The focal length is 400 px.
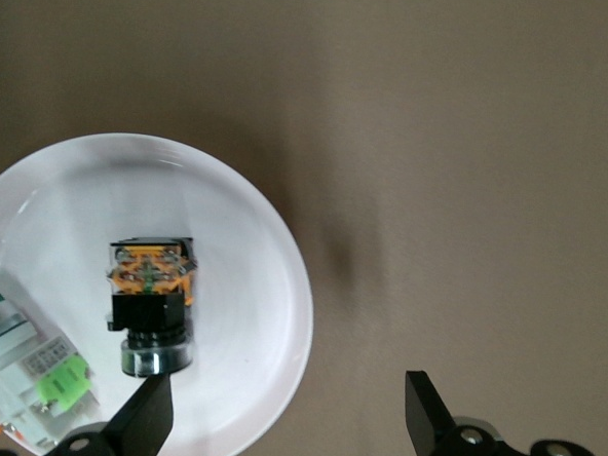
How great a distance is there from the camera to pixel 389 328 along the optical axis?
22.6cm

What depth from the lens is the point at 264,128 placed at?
21.1cm

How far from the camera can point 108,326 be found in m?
0.215

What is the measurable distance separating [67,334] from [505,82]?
0.905 feet

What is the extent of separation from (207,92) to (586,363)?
26.8 centimetres

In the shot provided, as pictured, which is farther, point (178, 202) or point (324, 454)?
point (324, 454)

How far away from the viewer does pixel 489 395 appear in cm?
23.3

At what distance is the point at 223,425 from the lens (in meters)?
0.224

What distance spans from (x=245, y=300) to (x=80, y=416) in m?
0.109

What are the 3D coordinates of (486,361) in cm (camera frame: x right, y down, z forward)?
(10.8, 7.9, 23.0)

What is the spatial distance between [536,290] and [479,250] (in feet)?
0.142

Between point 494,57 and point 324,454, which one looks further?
point 324,454

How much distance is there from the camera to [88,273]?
0.217 meters

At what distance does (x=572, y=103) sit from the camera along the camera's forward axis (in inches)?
8.36

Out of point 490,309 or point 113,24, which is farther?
point 490,309

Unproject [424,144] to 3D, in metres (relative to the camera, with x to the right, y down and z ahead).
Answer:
(0.065, -0.045, 0.214)

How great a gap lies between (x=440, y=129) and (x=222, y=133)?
11.6 cm

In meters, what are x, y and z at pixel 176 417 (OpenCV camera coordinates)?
(-0.073, 0.109, 0.226)

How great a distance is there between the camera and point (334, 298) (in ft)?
0.731

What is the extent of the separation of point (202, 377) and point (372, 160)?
0.154 m

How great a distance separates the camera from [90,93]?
20.7 centimetres
